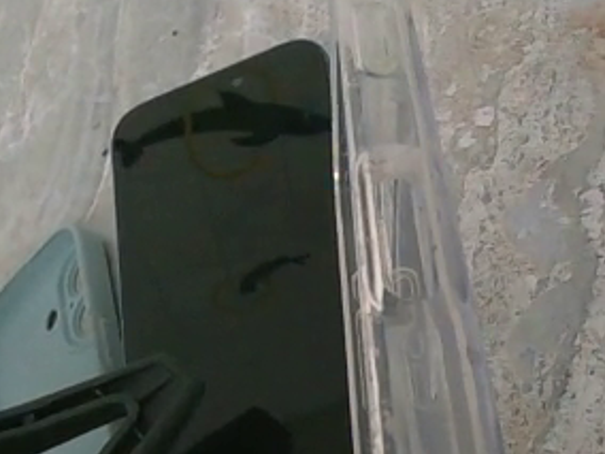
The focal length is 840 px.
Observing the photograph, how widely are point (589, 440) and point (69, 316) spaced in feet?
0.650

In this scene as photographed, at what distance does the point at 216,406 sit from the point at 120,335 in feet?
0.250

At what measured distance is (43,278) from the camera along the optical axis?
317mm

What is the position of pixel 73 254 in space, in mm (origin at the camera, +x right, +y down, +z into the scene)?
(-78, 10, 308)

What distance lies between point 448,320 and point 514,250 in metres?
0.100

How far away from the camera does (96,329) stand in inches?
10.68

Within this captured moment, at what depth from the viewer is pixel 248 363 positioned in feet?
0.695

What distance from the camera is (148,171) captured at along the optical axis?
0.271m

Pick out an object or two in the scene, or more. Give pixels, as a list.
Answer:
- clear case (412,382)

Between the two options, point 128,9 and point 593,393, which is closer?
point 593,393

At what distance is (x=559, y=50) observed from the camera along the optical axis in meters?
0.198

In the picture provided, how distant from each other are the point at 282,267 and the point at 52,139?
17.7 centimetres

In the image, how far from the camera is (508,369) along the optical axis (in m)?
0.177

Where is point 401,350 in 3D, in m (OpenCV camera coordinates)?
(0.011, 0.014, 0.090)

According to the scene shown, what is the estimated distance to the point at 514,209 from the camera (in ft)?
0.625

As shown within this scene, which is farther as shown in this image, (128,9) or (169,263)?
(128,9)

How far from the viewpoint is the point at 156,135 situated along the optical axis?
10.83 inches

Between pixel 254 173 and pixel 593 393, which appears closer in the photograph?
pixel 593 393
